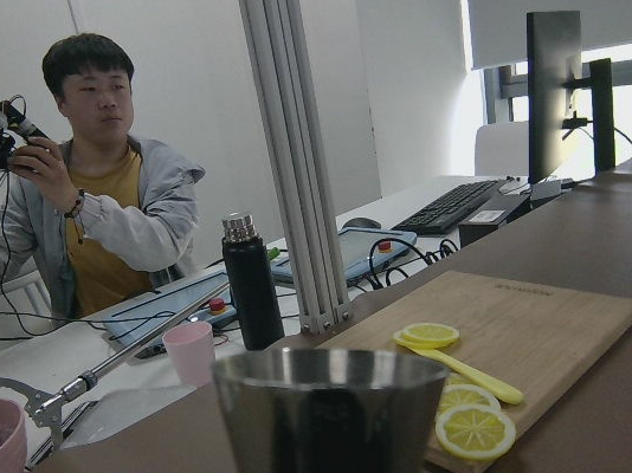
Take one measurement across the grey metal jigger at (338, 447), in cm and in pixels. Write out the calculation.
Physical size ≈ 5.4 cm
Opposite edges: (232, 447), (425, 447)
Apparent size = 425 − 232 = 193 px
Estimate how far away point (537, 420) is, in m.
0.457
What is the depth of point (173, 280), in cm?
134.0
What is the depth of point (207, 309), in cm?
102.3
